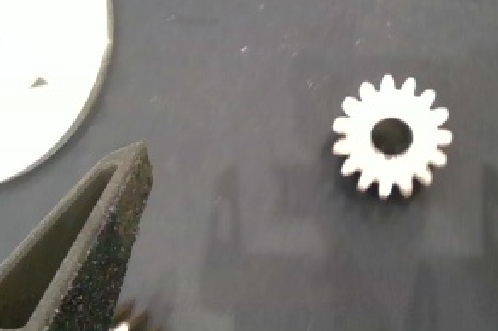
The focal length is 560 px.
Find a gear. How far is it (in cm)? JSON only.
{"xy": [394, 139], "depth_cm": 21.3}
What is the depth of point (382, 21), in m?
0.222
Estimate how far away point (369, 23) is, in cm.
22.3
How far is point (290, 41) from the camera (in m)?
0.226
